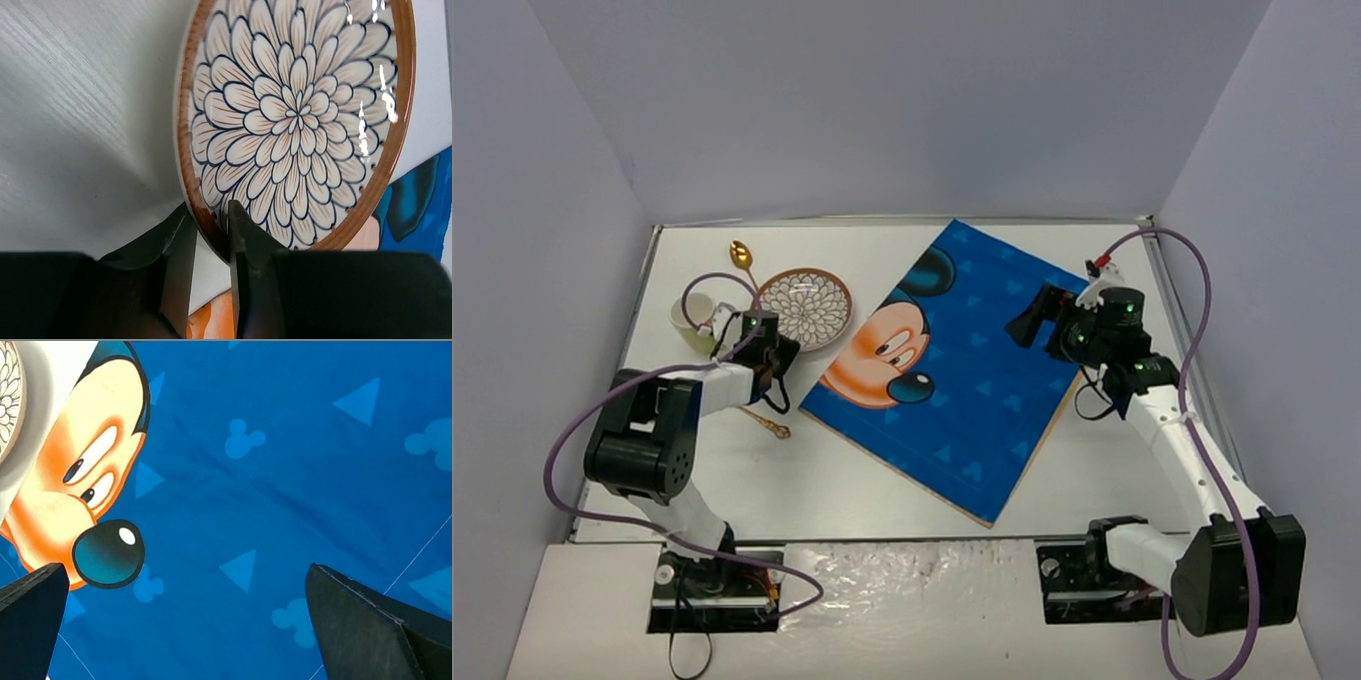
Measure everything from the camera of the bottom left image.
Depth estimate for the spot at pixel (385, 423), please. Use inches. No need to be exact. 11 in
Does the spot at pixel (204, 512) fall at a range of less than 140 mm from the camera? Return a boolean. False
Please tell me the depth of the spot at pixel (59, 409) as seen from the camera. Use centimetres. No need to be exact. 43 cm
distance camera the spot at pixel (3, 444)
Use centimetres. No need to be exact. 46 cm
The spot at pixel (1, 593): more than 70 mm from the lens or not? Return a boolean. True
